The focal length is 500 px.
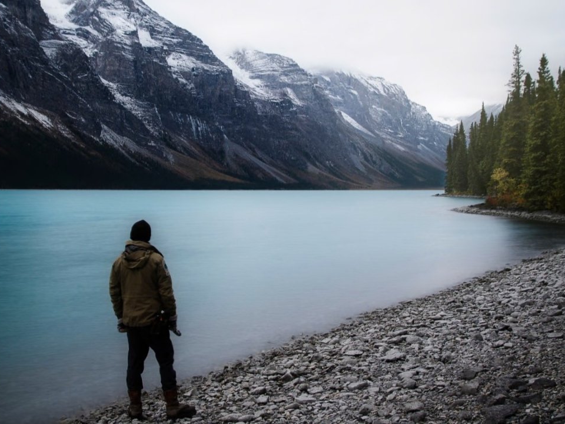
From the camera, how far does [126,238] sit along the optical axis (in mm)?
53543

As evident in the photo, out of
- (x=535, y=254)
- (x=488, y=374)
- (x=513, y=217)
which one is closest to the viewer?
(x=488, y=374)

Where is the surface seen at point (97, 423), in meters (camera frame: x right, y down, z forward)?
(-3.70, 4.25, 10.27)

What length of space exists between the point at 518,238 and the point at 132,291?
4384 cm

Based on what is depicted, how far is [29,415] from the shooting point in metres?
11.4

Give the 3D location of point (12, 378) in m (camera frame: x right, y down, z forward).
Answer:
(-7.20, 4.45, 13.74)

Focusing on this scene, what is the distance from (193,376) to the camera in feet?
43.9

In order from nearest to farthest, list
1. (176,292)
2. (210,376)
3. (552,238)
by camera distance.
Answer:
(210,376) → (176,292) → (552,238)

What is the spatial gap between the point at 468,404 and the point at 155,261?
606 cm

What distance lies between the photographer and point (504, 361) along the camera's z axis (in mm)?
10699

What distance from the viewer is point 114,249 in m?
46.0

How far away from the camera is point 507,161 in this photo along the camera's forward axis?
7654 cm

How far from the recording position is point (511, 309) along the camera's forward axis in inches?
632

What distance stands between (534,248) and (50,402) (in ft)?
117

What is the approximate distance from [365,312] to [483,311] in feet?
16.3

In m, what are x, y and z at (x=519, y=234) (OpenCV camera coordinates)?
(23.40, 2.18, 48.85)

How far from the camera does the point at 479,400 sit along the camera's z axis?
8750 mm

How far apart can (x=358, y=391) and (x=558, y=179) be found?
58311mm

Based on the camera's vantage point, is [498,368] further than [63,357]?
No

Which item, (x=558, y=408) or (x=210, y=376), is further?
(x=210, y=376)

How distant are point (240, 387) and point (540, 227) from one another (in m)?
51.8

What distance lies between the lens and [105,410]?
11164 mm

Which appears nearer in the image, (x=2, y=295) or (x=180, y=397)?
(x=180, y=397)
